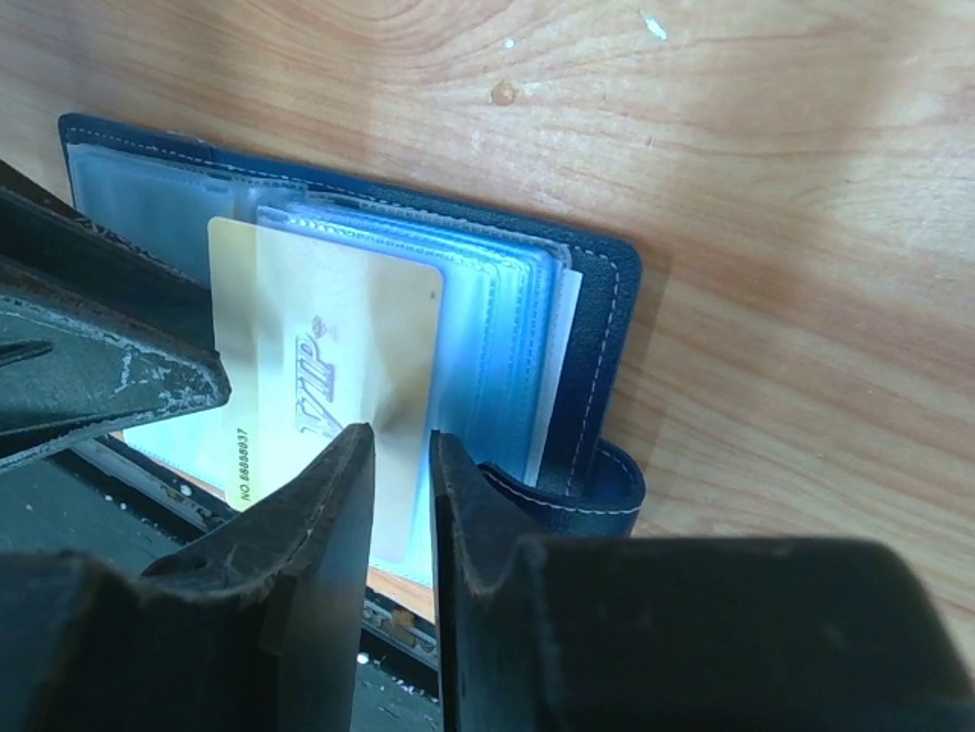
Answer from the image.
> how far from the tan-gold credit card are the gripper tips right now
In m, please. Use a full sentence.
The tan-gold credit card sits 0.03 metres from the gripper's fingertips.
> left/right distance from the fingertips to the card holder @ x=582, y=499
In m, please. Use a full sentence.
The left-right offset of the card holder @ x=582, y=499 with respect to the end effector is 0.04 metres to the right.
